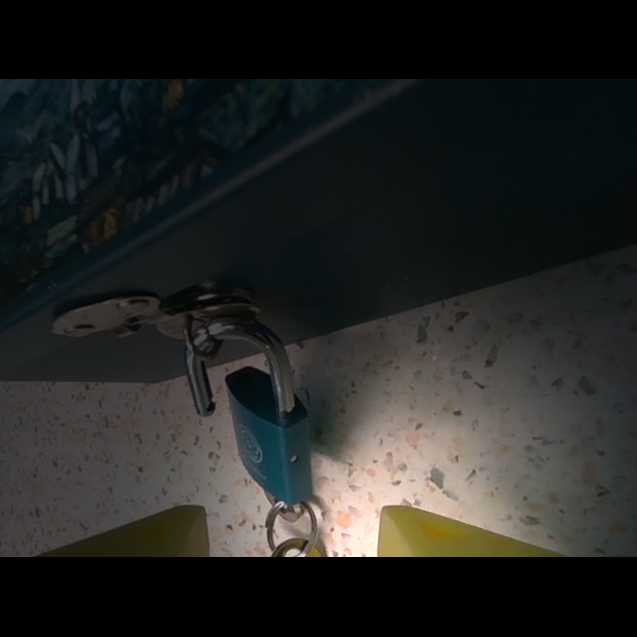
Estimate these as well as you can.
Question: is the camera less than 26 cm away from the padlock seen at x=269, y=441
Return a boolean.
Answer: True

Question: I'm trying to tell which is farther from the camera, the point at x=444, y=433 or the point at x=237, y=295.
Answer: The point at x=444, y=433

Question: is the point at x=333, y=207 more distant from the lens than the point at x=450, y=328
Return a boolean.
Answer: False

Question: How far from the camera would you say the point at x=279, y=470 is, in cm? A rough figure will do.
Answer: 11 cm

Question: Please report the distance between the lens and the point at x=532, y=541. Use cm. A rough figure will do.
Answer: 10 cm

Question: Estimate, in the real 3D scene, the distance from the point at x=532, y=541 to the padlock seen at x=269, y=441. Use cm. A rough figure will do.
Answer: 5 cm

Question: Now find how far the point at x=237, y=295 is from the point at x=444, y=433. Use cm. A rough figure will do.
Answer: 6 cm

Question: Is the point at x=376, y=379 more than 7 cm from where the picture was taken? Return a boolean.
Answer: True

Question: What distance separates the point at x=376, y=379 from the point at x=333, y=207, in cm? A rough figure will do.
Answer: 7 cm

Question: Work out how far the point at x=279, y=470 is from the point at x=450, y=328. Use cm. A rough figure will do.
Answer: 5 cm

